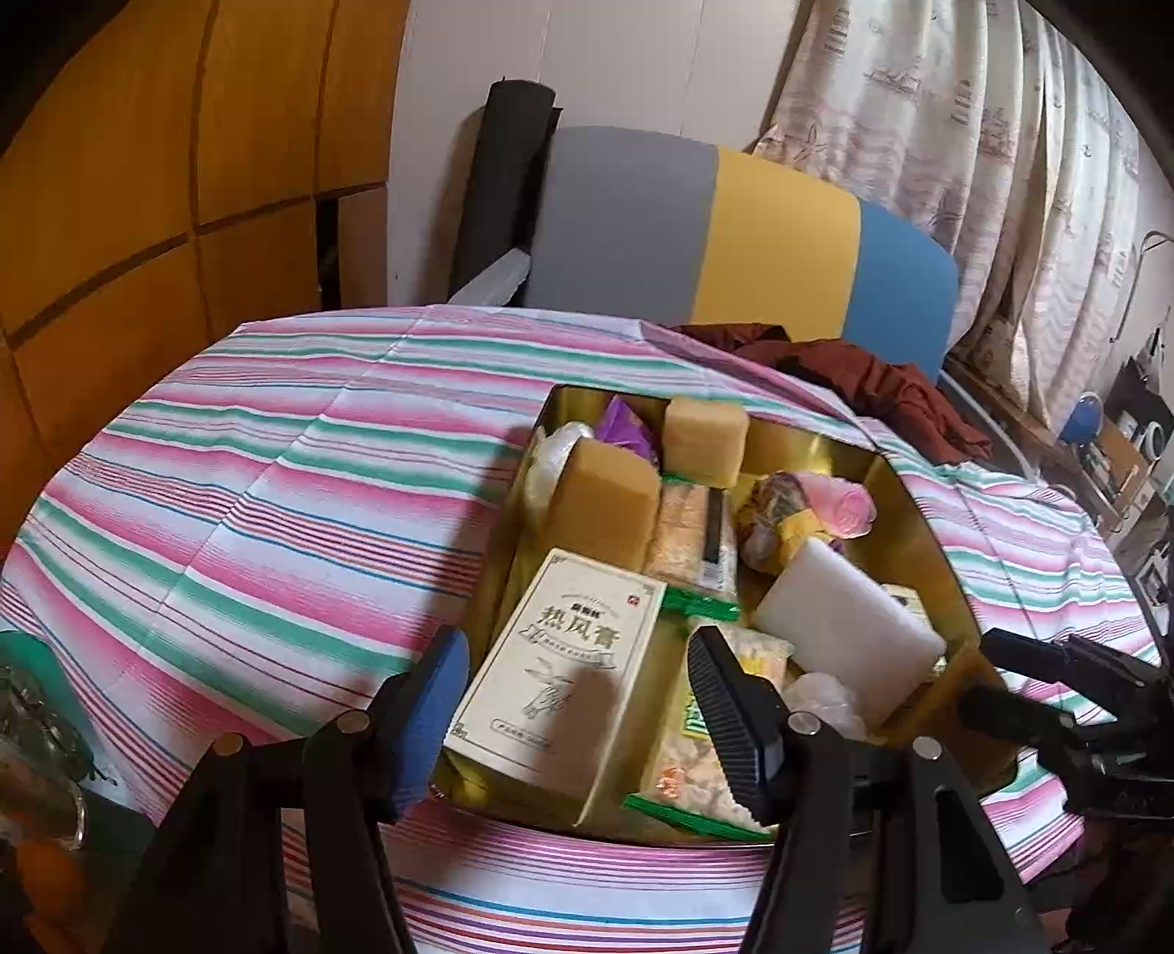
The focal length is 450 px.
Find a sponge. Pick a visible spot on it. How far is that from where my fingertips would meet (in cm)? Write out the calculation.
Where the fingertips would meet: pixel (576, 630), depth ~ 13.1 cm
Sponge: pixel (703, 435), depth ~ 28.1 cm
Forward = object depth - fingertip depth = 28.1 - 13.1 = 15.0 cm
Right of the fingertips ~ 8.1 cm
Down from the fingertips ~ -8.5 cm
Distance = sqrt(forward**2 + right**2 + down**2) = sqrt(15.0**2 + 8.1**2 + (-8.5)**2) = 19.0 cm
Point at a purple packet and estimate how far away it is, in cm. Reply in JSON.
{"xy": [621, 428], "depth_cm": 29.4}
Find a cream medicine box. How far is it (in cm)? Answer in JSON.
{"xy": [544, 704], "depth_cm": 13.9}
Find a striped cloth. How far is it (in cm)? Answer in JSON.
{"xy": [263, 541], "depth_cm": 23.2}
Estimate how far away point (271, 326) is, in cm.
47.9
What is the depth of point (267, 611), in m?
0.20
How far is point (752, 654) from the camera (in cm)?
19.1
